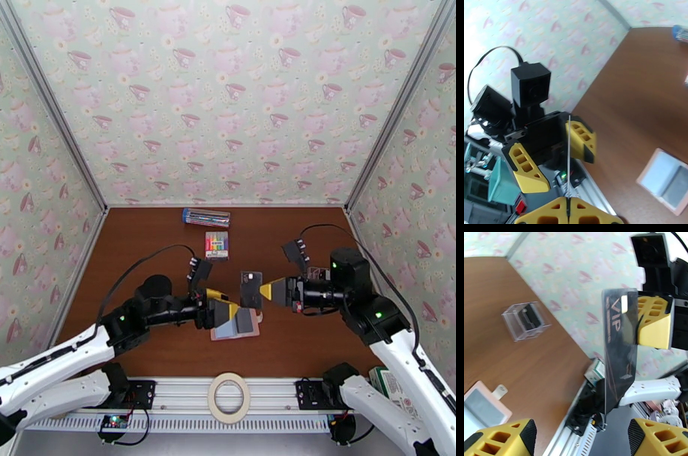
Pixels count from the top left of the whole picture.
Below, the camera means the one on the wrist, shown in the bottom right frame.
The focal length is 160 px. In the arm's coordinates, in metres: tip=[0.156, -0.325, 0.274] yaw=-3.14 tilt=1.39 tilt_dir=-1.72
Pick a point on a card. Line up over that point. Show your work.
Card: at (620, 342)
Spot straight below the gripper: (499, 448)
Gap right in the image ≈ -0.007 m, ignoring height (the point only appears right of the landing spot because of the viewpoint)
Gap up in the image ≈ 0.038 m
Image right, in the arm's axes = (cos(yaw), sin(yaw)) = (cos(-3.14), sin(-3.14)) = (-1.000, -0.002)
Image up, in the arm's axes = (-sin(yaw), cos(yaw)) = (0.002, -1.000)
Move = gap right * image right + gap up * image up = -0.007 * (-1.000, -0.002) + 0.038 * (0.002, -1.000) = (0.007, -0.038) m
Goal = tip + move = (0.156, -0.325) + (0.007, -0.038) = (0.163, -0.363) m
Length of the move = sqrt(0.007^2 + (-0.038)^2) = 0.039 m
Lined up before the move (within 0.02 m)? 0.039 >= 0.02, so no
